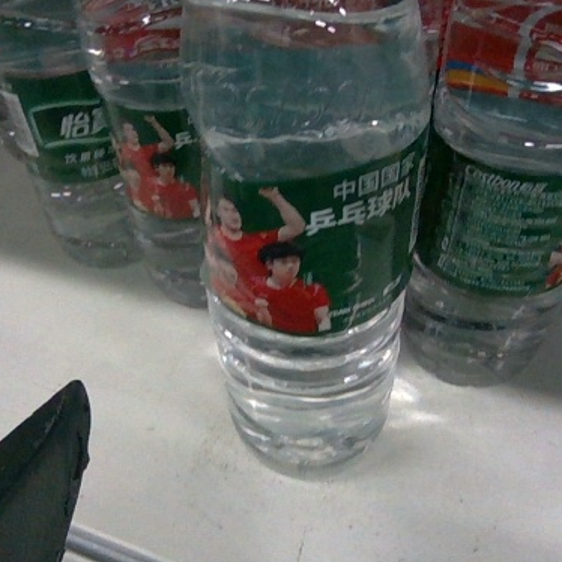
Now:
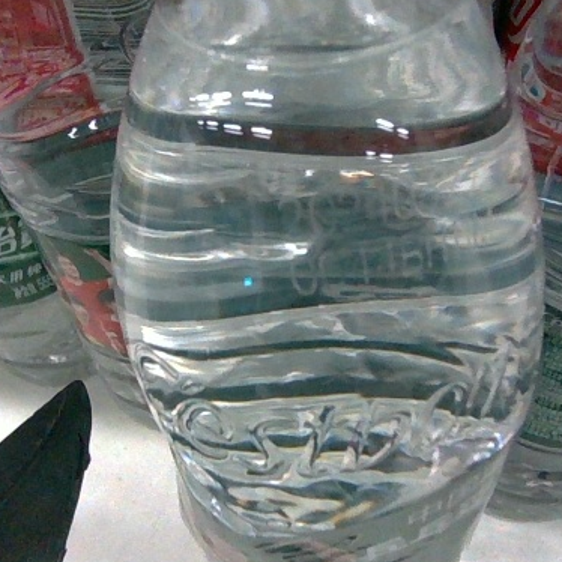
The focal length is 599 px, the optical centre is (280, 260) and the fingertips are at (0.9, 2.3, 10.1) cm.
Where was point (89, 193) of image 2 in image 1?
[154, 68]
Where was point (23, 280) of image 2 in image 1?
[89, 161]
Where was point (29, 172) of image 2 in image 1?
[114, 52]
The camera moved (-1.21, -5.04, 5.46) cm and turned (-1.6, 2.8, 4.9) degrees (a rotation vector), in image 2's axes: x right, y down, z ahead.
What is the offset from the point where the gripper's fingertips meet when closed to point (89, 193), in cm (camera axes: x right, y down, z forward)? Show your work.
Same point in image 1: (154, 68)
Lens distortion: small
With the camera's turn undone = (154, 68) rotated by (1.6, -2.8, -4.9) degrees = (105, 60)
Shift in y = 60 - 193 = -133 px
Pixels from centre = 60 - 260 = -200 px
Depth = (focal length * move down - pixels from centre * move ahead) / shift = (599 * (-5.04) - (-200) * 5.46) / (-133) = (-3018.96 - (-1092)) / (-133) = -1926.96 / (-133) = 14.5 cm
Right of the camera = (x - centre x) * depth / focal length = (89 - 280) * 14.5 / 599 = -4.6 cm
Down from the camera = (y - centre y) * depth / focal length = (193 - 260) * 14.5 / 599 = -1.6 cm
From the fingertips = (right, down, depth) - fingertips = (-4.6, -1.6, 14.5) - (0.9, 2.3, 10.1) = (-5.5, -3.9, 4.4) cm
Would the fingertips close on that exact spot? no
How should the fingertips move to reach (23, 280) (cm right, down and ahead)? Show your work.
Same point in image 1: (89, 161)
Lens distortion: small
With the camera's turn undone = (89, 161) rotated by (1.6, -2.8, -4.9) degrees = (47, 160)
Shift in y = 160 - 280 = -120 px
Pixels from centre = 160 - 260 = -100 px
Depth = (focal length * move down - pixels from centre * move ahead) / shift = (599 * (-5.04) - (-100) * 5.46) / (-120) = (-3018.96 - (-546)) / (-120) = -2472.96 / (-120) = 20.6 cm
Right of the camera = (x - centre x) * depth / focal length = (23 - 280) * 20.6 / 599 = -8.8 cm
Down from the camera = (y - centre y) * depth / focal length = (280 - 260) * 20.6 / 599 = 0.7 cm
From the fingertips = (right, down, depth) - fingertips = (-8.8, 0.7, 20.6) - (0.9, 2.3, 10.1) = (-9.7, -1.6, 10.5) cm
Would the fingertips close on that exact spot? no
